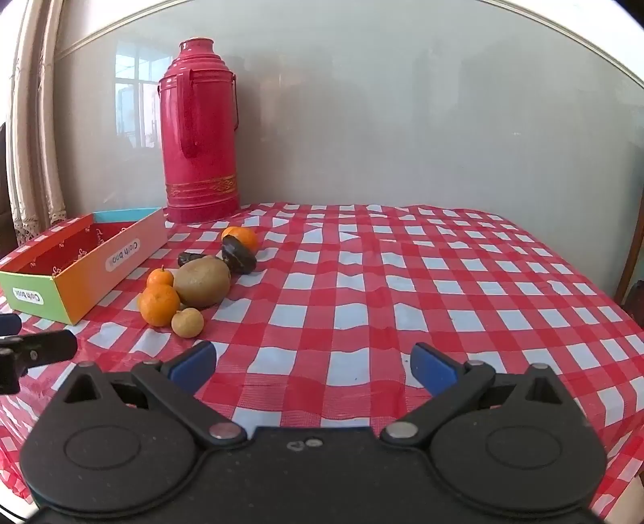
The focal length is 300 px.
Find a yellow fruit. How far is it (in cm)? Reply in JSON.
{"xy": [186, 322], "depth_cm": 22.7}
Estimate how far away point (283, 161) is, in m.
0.605
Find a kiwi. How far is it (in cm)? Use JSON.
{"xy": [201, 282], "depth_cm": 26.0}
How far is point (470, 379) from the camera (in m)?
0.075
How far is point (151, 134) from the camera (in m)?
0.592
